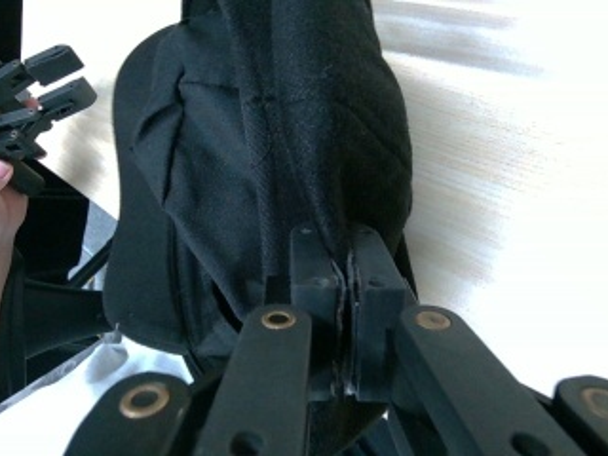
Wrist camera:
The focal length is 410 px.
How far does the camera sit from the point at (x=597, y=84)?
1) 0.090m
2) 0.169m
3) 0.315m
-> 2)
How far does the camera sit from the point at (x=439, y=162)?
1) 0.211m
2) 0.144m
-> 1)
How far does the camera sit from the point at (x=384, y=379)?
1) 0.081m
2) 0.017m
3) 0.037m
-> 1)
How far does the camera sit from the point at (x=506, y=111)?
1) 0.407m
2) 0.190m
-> 2)
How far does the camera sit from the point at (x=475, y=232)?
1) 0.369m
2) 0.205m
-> 2)
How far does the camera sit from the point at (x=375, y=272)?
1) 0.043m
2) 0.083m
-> 2)
